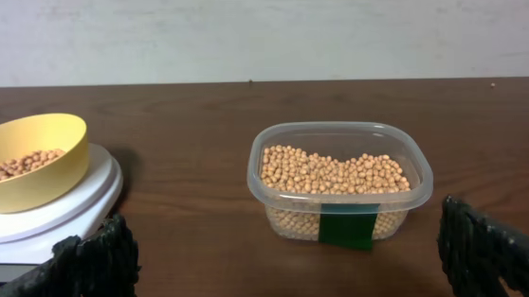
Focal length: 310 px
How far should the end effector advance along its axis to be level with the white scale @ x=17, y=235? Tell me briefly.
13.3 centimeters or so.
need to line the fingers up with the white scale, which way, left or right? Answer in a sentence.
The answer is left.
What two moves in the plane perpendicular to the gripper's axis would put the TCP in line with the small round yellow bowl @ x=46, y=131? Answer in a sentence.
Go 25.8 centimeters left and 7.2 centimeters down.
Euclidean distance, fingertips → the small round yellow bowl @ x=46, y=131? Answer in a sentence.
It's 35.6 centimeters.
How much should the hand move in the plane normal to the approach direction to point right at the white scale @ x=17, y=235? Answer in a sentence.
Go 23.1 centimeters left and 12.7 centimeters down.
